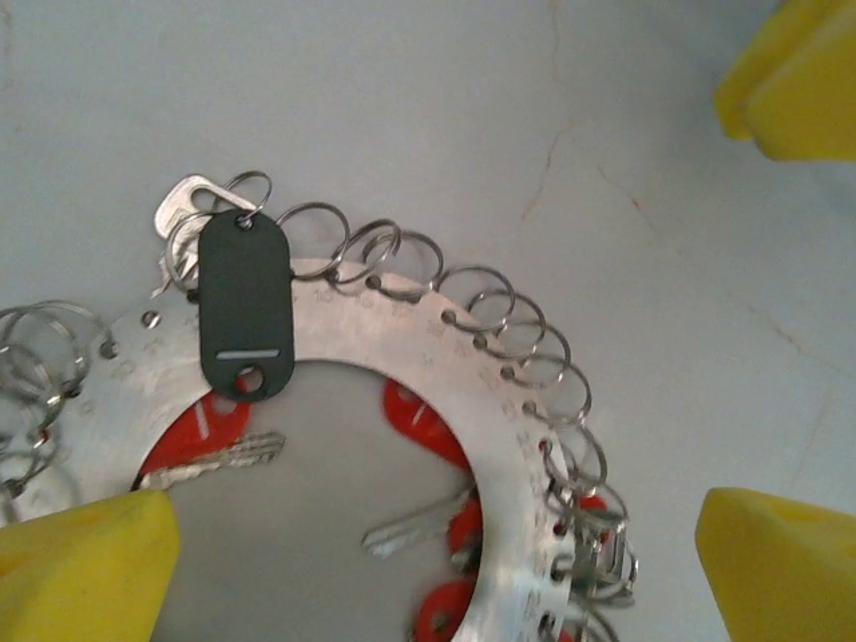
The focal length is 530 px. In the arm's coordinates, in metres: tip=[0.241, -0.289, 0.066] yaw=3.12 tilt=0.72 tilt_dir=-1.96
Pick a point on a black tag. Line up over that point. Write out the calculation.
Black tag: pixel (245, 264)
Where the gripper would land: (383, 490)
Offset right in the image ≈ -0.037 m
Offset up in the image ≈ 0.055 m
Image right, in the arm's axes = (cos(yaw), sin(yaw)) = (cos(3.12), sin(3.12)) = (-1.000, 0.022)
Image up, in the arm's axes = (-sin(yaw), cos(yaw)) = (-0.022, -1.000)
Move = offset right × image right + offset up × image up = -0.037 × (-1.000, 0.022) + 0.055 × (-0.022, -1.000) = (0.036, -0.056) m
Target = tip + move = (0.241, -0.289) + (0.036, -0.056) = (0.277, -0.345) m
Length of the move = √(0.036² + (-0.056)²) = 0.067 m
Lined up before moving (within 0.02 m)? 0.067 ≥ 0.02, so no
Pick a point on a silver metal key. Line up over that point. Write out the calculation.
Silver metal key: pixel (425, 524)
Where the gripper would land: (383, 490)
Offset right in the image ≈ 0.011 m
Offset up in the image ≈ -0.010 m
Image right, in the arm's axes = (cos(yaw), sin(yaw)) = (cos(3.12), sin(3.12)) = (-1.000, 0.022)
Image up, in the arm's axes = (-sin(yaw), cos(yaw)) = (-0.022, -1.000)
Move = offset right × image right + offset up × image up = 0.011 × (-1.000, 0.022) + (-0.010) × (-0.022, -1.000) = (-0.011, 0.010) m
Target = tip + move = (0.241, -0.289) + (-0.011, 0.010) = (0.230, -0.279) m
Length of the move = √((-0.011)² + 0.010²) = 0.015 m
Lined up before moving (within 0.02 m)? 0.015 < 0.02, so yes
